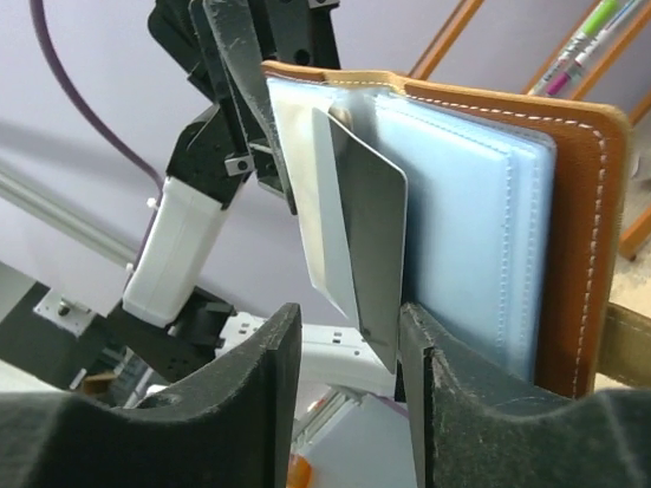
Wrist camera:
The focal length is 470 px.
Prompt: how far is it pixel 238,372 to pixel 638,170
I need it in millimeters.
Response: 587

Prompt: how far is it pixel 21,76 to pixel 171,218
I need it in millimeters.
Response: 458

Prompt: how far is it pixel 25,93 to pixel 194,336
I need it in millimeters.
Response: 473

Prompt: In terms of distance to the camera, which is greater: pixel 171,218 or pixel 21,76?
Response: pixel 21,76

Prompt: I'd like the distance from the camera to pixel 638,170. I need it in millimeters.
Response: 520

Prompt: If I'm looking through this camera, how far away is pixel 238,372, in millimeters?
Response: 89

